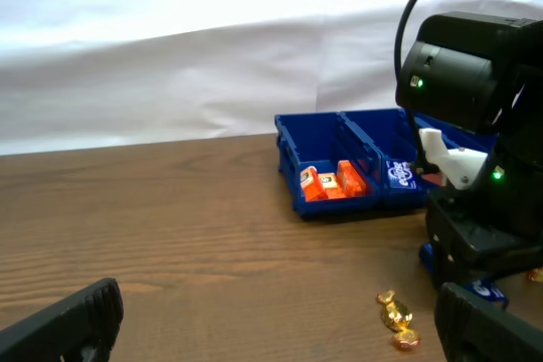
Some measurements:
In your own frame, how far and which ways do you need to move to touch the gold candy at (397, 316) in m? Right 0.10 metres, down 0.15 metres and forward 0.13 metres.
